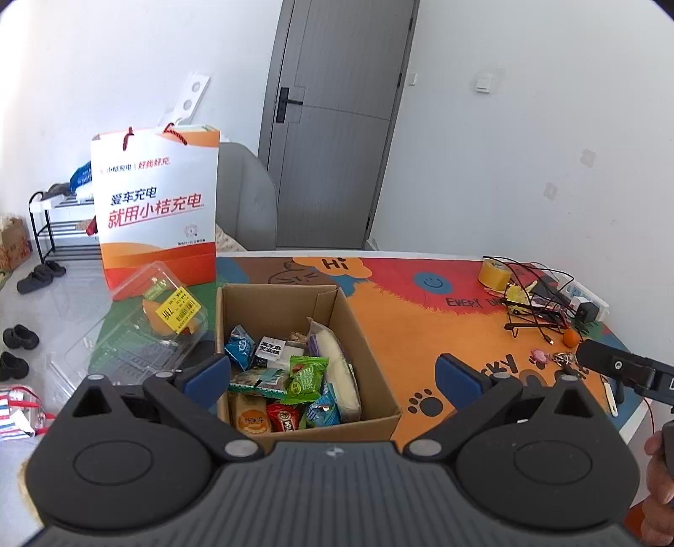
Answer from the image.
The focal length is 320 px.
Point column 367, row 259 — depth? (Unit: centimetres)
71.7 centimetres
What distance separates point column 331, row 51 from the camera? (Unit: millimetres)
1572 millimetres
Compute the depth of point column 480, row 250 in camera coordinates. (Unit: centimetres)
127.2 centimetres
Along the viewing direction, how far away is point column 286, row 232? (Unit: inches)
86.9 inches
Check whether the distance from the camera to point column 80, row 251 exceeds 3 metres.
no
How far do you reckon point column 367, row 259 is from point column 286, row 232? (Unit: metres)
1.575 metres
